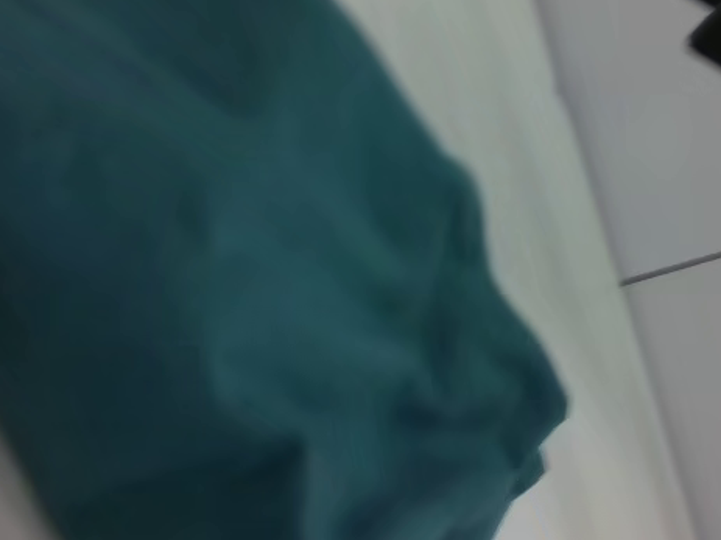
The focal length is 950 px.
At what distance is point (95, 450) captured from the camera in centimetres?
20.5

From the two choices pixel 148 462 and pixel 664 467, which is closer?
pixel 148 462

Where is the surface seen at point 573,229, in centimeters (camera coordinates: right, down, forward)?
(16.7, -3.2, 75.2)

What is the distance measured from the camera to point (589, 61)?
88.8cm

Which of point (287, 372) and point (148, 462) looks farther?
point (287, 372)

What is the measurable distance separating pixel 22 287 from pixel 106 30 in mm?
81

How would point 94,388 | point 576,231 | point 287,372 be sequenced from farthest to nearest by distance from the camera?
point 576,231, point 287,372, point 94,388

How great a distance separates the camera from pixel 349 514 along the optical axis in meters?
0.267

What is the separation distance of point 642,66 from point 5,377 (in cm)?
77.2

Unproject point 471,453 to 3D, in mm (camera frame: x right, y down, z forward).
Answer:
(39, 65, 336)

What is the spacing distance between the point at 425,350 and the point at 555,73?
62.4cm

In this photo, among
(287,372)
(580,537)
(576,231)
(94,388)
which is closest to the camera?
(94,388)

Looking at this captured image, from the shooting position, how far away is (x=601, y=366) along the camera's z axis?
68.7cm

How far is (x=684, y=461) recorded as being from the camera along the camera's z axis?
798 millimetres

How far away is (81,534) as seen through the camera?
212 mm

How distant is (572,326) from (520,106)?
181mm

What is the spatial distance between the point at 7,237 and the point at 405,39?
0.376m

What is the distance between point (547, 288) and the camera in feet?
2.050

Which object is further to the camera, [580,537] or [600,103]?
[600,103]

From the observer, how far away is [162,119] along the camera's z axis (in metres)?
0.241

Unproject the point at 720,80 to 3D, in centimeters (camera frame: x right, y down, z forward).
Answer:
(30.7, -16.3, 83.4)

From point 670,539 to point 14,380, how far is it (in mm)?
608

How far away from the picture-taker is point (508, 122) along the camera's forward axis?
67.7 centimetres
